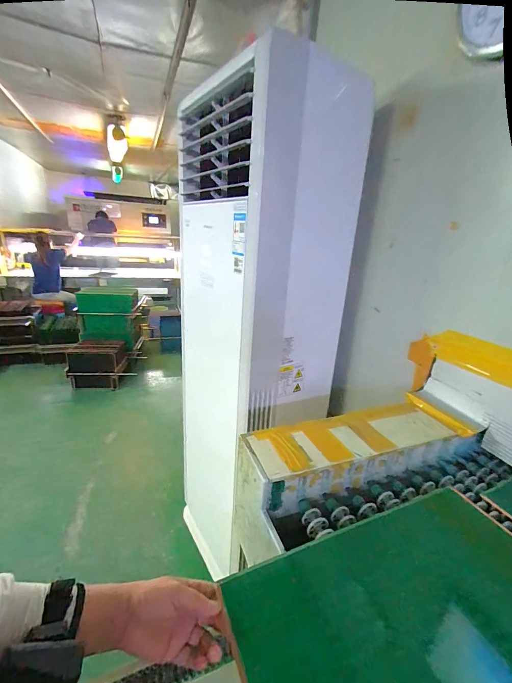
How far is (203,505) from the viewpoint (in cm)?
164.2

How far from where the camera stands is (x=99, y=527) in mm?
1629

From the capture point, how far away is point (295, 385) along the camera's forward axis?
3.410 ft

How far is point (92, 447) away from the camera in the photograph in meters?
2.271

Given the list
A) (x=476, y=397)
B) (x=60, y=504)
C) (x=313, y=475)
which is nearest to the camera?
(x=313, y=475)

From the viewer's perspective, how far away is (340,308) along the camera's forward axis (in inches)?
43.03

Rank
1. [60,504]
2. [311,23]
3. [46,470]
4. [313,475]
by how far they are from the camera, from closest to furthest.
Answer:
1. [313,475]
2. [311,23]
3. [60,504]
4. [46,470]

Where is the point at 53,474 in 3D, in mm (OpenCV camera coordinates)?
(-1286, 848, 1994)

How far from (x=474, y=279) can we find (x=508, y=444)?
41.1 centimetres

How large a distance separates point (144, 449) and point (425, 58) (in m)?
2.426

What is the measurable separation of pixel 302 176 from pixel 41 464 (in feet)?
7.743

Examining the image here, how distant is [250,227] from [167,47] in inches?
56.43

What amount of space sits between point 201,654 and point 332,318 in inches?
35.21

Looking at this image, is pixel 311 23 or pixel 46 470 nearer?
pixel 311 23

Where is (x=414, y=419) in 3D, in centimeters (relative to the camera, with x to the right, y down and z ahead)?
(39.9, 19.6, 79.1)

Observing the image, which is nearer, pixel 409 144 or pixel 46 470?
pixel 409 144

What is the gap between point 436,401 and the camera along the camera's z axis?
0.877 meters

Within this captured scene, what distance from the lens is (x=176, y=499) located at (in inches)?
71.25

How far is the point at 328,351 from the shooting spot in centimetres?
110.4

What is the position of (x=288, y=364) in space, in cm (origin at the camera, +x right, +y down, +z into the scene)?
(10.3, 7.2, 100.1)

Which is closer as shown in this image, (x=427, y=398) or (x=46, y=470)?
(x=427, y=398)

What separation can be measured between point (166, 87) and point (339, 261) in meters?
1.982

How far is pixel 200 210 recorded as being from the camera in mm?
1107
